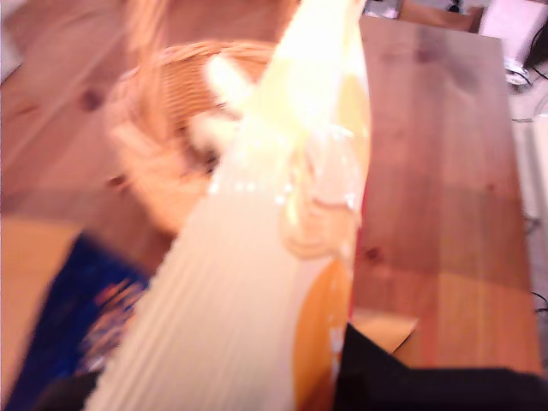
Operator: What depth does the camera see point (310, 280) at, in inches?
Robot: 2.6 in.
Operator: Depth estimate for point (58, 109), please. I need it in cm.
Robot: 47.5 cm.
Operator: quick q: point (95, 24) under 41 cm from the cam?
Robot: No.
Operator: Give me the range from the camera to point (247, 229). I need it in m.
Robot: 0.063 m.
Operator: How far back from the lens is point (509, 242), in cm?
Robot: 39.1 cm.
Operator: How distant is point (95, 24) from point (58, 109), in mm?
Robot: 183 mm.
